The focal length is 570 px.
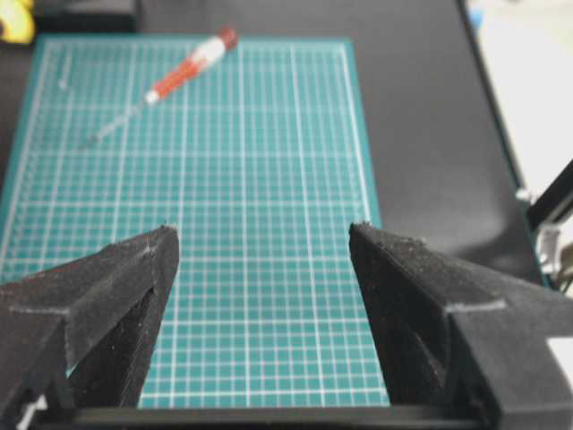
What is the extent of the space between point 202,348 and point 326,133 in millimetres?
221

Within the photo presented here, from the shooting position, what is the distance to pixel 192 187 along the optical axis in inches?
18.35

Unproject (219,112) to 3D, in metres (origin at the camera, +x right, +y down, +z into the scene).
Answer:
(-0.051, -0.089, 0.512)

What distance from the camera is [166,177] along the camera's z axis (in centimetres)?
46.9

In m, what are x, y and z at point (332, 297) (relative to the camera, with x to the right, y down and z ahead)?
(0.042, 0.064, 0.423)

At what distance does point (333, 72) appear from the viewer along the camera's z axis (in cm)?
55.1

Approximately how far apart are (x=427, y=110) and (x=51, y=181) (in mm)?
338

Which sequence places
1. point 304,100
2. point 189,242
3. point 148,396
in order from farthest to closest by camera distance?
1. point 304,100
2. point 189,242
3. point 148,396

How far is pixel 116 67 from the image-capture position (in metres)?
0.53

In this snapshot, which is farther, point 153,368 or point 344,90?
point 344,90

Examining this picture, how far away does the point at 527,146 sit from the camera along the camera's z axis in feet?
1.70

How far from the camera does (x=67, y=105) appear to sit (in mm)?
502

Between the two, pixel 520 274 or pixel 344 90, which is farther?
pixel 344 90

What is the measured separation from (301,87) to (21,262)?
0.941ft

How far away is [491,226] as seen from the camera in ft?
1.53

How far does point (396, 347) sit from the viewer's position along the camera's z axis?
0.422 ft

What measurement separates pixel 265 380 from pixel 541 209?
261 mm

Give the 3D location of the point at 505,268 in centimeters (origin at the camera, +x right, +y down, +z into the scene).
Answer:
(18.0, 4.5, 44.6)

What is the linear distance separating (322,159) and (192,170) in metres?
0.11

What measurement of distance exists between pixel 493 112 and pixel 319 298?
26.3 cm

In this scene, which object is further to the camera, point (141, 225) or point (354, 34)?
point (354, 34)

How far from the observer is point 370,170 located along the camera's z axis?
0.49 m

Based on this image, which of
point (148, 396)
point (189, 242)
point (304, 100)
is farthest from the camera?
point (304, 100)
